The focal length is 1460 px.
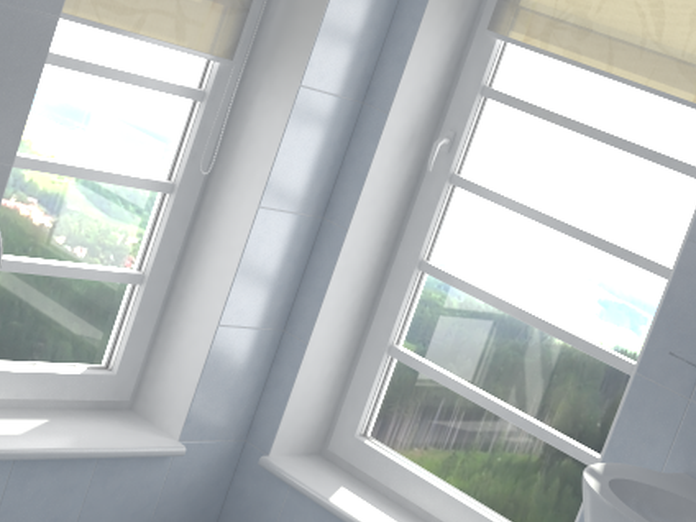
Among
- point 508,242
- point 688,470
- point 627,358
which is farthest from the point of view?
point 508,242

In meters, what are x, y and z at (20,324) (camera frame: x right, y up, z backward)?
(-0.80, -0.16, -3.68)

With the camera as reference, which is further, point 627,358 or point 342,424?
point 342,424

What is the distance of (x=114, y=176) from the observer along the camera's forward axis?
12.1 ft

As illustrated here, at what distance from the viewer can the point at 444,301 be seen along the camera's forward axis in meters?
3.97

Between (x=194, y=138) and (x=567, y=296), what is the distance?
105cm

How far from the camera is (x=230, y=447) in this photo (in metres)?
4.08

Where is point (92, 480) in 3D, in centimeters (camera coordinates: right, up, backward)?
(-64, -55, -375)

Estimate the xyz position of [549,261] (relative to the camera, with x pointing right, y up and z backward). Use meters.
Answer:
(0.52, 0.00, -3.76)

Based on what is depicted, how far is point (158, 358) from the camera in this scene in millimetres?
3998

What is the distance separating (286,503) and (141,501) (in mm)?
385

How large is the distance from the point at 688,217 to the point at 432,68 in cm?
85

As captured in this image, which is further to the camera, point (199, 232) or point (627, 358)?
point (199, 232)

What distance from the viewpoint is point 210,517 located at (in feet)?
13.5

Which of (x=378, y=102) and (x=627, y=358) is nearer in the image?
(x=627, y=358)

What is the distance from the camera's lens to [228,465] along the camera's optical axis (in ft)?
13.5

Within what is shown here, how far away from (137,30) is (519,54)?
102 cm

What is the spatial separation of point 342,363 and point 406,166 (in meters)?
0.59

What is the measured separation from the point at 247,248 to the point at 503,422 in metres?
0.81

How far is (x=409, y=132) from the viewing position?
3.97 m

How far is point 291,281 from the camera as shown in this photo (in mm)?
4005

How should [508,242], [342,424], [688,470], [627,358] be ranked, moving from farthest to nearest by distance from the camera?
1. [342,424]
2. [508,242]
3. [627,358]
4. [688,470]

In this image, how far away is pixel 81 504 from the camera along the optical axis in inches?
148
